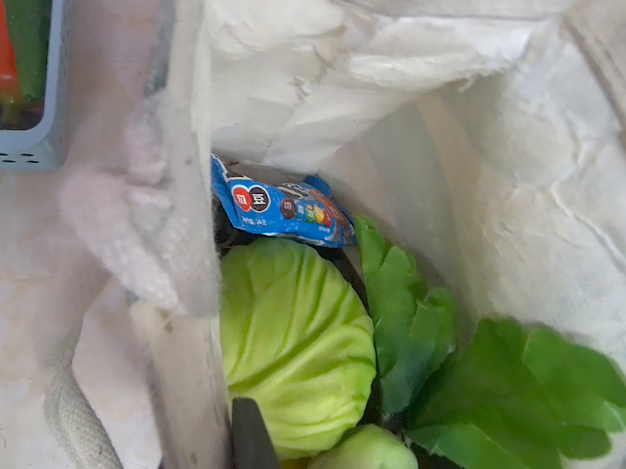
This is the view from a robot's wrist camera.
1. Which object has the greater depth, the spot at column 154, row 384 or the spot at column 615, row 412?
the spot at column 615, row 412
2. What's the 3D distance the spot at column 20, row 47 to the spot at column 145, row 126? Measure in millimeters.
202 mm
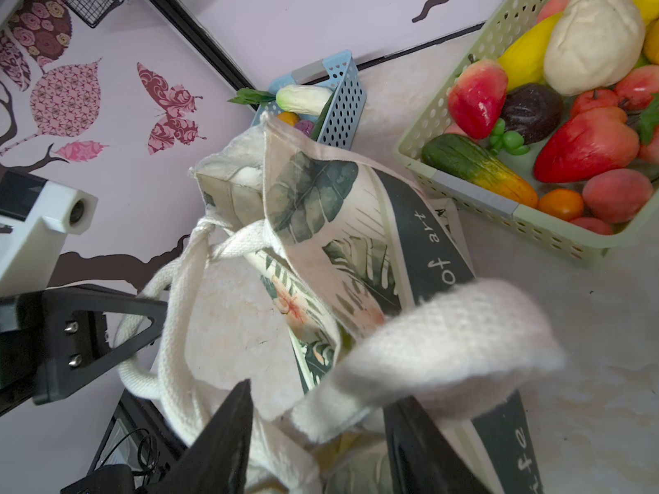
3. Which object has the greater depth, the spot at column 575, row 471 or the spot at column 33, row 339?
the spot at column 575, row 471
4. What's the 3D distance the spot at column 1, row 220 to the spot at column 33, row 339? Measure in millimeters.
78 mm
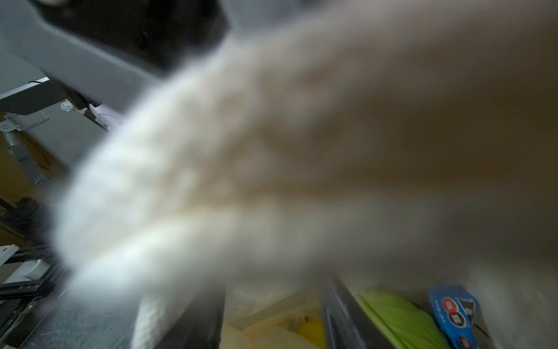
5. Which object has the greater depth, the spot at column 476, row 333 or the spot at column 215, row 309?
the spot at column 476, row 333
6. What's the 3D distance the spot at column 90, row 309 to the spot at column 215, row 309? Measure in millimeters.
561 mm
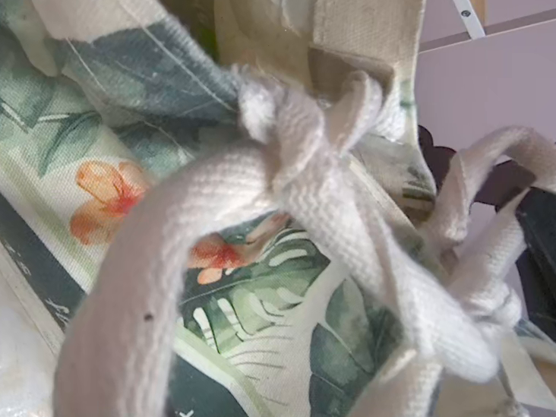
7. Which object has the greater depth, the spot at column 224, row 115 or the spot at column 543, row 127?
the spot at column 543, row 127
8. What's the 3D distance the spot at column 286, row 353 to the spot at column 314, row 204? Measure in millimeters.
110 mm
